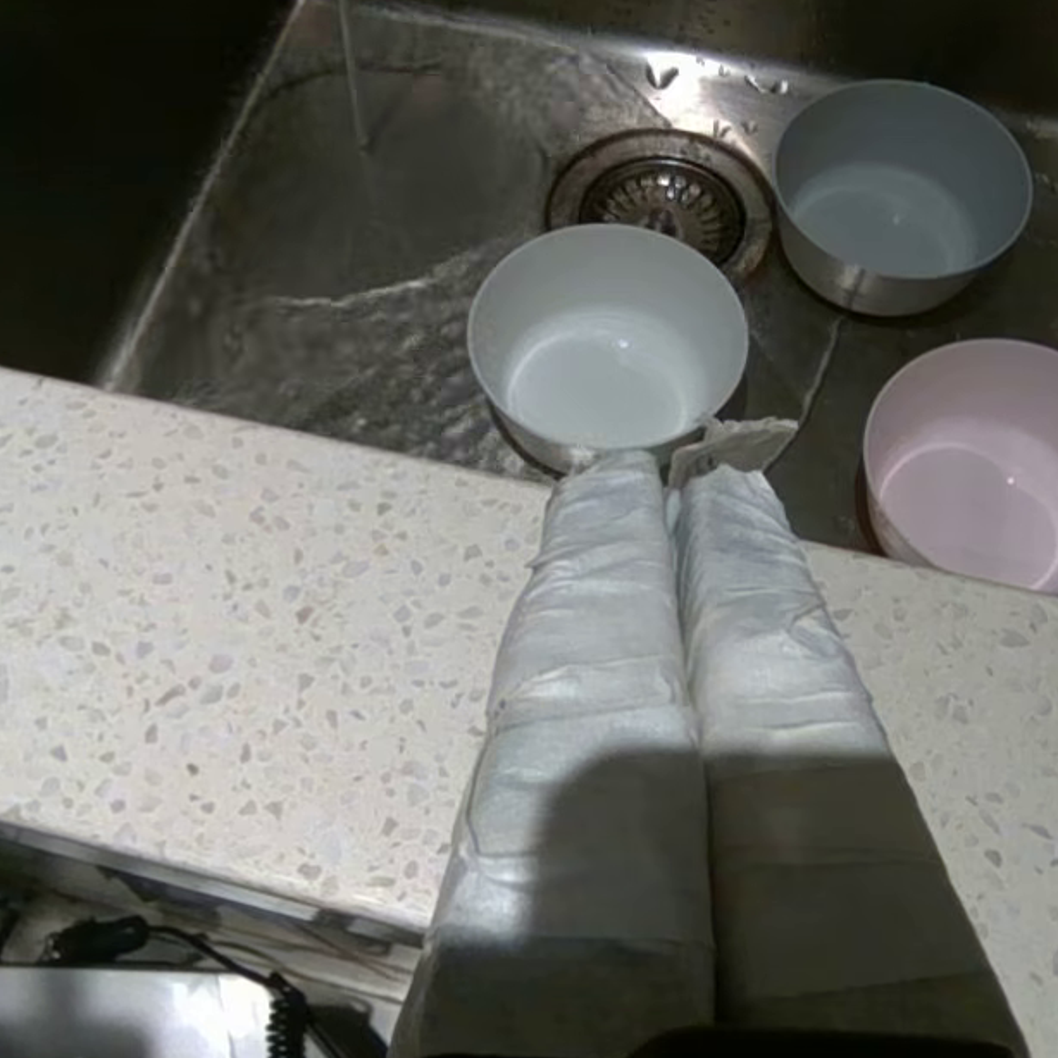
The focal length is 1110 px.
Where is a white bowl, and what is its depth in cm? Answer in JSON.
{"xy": [607, 342], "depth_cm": 53.5}
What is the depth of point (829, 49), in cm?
59.6
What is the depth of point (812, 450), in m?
0.53
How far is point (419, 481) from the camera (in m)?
0.24
